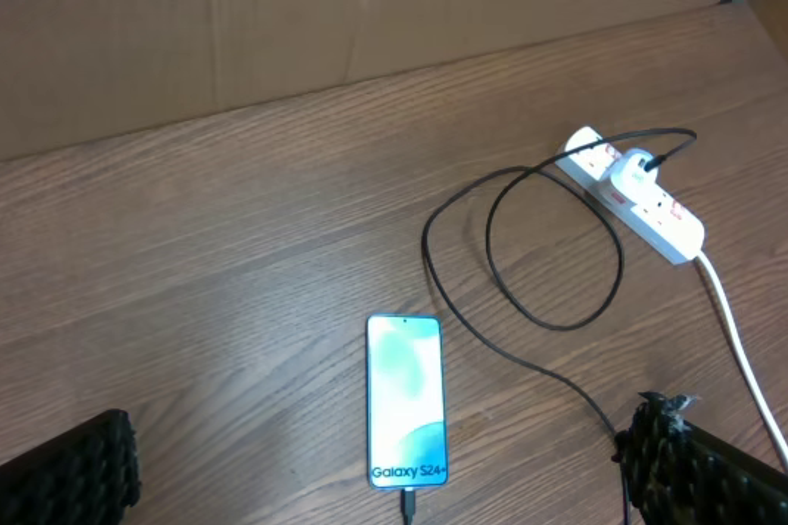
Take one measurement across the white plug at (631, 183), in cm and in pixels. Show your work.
Physical size ≈ 17.7 cm
Endpoints: (591, 149), (701, 243)
Apparent size = √((701 - 591)² + (243 - 149)²) = 145 px
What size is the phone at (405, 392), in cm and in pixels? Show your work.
Physical size ≈ 15.6 cm
Endpoints: (403, 316), (408, 486)
Apparent size = √((408 - 403)² + (486 - 316)²) = 170 px
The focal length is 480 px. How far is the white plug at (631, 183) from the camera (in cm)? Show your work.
Distance from the camera = focal length · physical size / apparent size = 480 · 17.7 / 145 = 58.6 cm
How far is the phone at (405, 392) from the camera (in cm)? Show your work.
Distance from the camera = focal length · physical size / apparent size = 480 · 15.6 / 170 = 44.0 cm
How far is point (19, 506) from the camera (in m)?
0.06
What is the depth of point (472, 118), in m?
0.58
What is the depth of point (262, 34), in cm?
42.9
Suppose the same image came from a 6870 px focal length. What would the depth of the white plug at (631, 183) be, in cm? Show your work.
Distance from the camera = focal length · physical size / apparent size = 6870 · 17.7 / 145 = 838.6 cm
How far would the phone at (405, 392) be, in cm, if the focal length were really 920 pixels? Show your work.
Distance from the camera = focal length · physical size / apparent size = 920 · 15.6 / 170 = 84.4 cm
